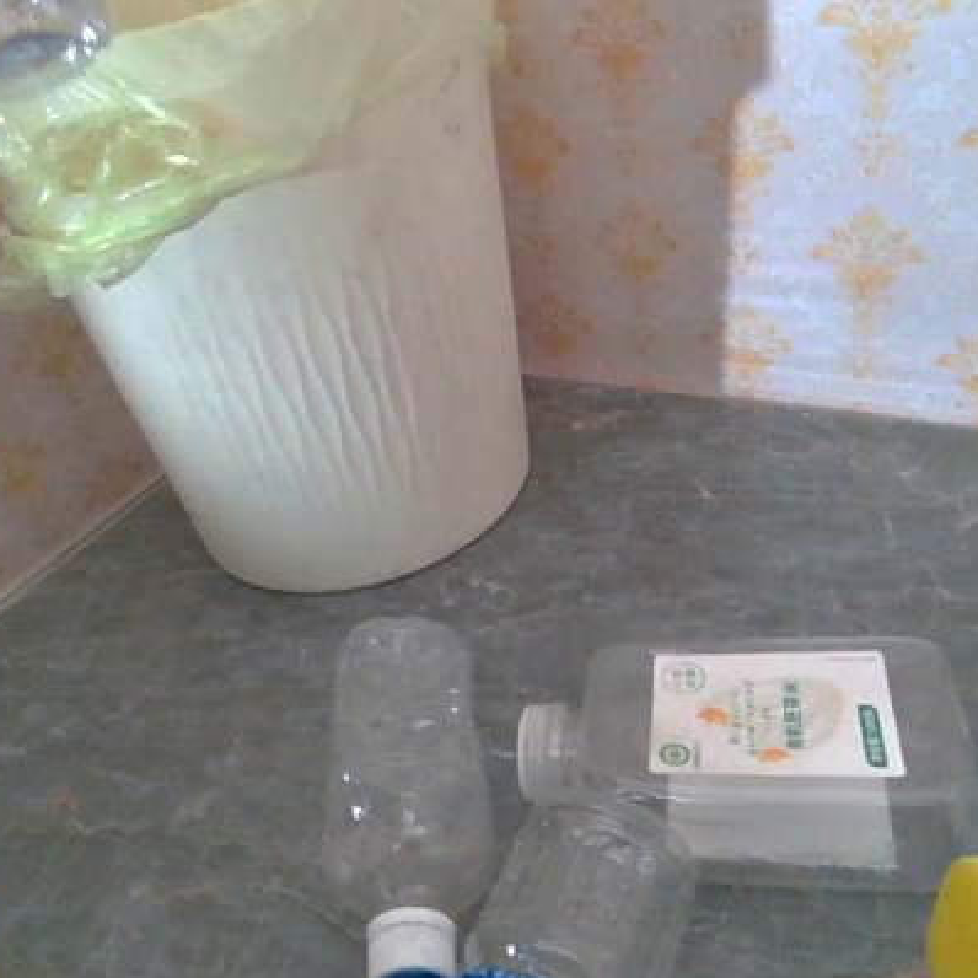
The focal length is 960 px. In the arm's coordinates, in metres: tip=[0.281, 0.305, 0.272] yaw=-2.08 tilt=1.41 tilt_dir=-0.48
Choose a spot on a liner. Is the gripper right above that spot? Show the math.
Liner: at (232, 114)
Going straight down, the gripper lands: below the picture
Offset right in the picture ≈ -0.082 m
Offset up in the picture ≈ 0.348 m
Picture right, in the arm's axes = (cos(yaw), sin(yaw)) = (cos(-2.08), sin(-2.08)) = (-0.487, -0.873)
Picture up, in the arm's axes = (-sin(yaw), cos(yaw)) = (0.873, -0.487)
Move = offset right × picture right + offset up × picture up = -0.082 × (-0.487, -0.873) + 0.348 × (0.873, -0.487) = (0.344, -0.098) m
Target = tip + move = (0.281, 0.305) + (0.344, -0.098) = (0.625, 0.207) m
Distance to move = √(0.344² + (-0.098)²) = 0.358 m
Lined up (within 0.02 m)? 0.358 ≥ 0.02, so no
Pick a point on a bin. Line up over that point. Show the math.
Bin: at (318, 330)
Going straight down, the gripper lands: below the picture
Offset right in the picture ≈ -0.080 m
Offset up in the picture ≈ 0.367 m
Picture right, in the arm's axes = (cos(yaw), sin(yaw)) = (cos(-2.08), sin(-2.08)) = (-0.487, -0.873)
Picture up, in the arm's axes = (-sin(yaw), cos(yaw)) = (0.873, -0.487)
Move = offset right × picture right + offset up × picture up = -0.080 × (-0.487, -0.873) + 0.367 × (0.873, -0.487) = (0.359, -0.109) m
Target = tip + move = (0.281, 0.305) + (0.359, -0.109) = (0.640, 0.196) m
Distance to move = √(0.359² + (-0.109)²) = 0.375 m
Lined up already (within 0.02 m)? 0.375 ≥ 0.02, so no
